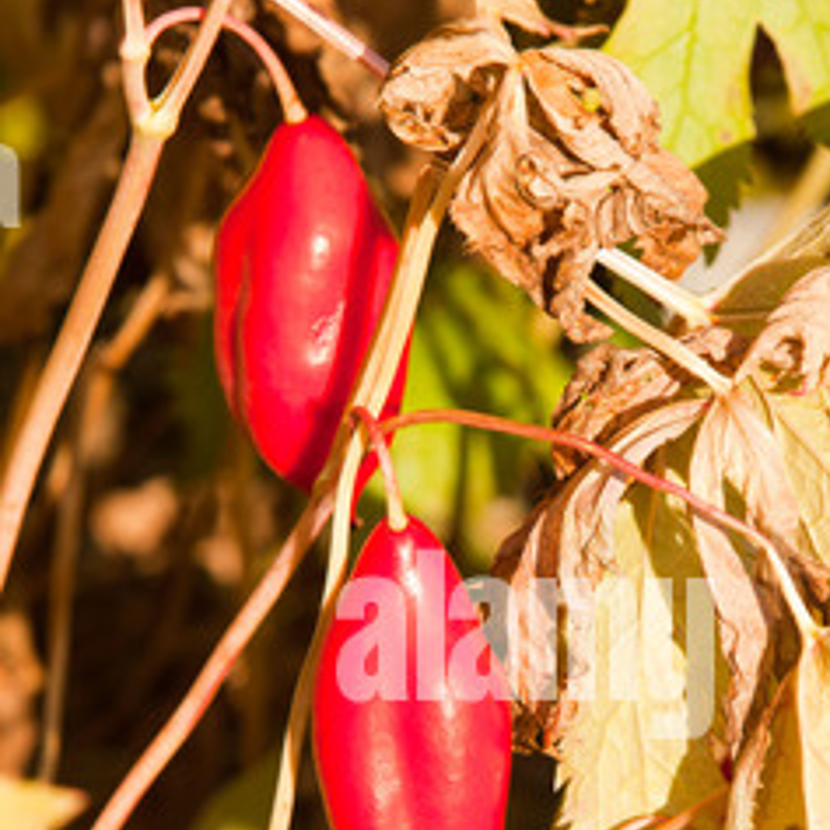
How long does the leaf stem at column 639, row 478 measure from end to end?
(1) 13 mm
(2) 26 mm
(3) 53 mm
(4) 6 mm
3

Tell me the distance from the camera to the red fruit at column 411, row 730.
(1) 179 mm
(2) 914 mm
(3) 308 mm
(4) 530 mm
3

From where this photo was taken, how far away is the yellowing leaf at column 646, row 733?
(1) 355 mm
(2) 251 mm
1

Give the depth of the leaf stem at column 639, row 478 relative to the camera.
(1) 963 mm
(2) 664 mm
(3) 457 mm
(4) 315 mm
4

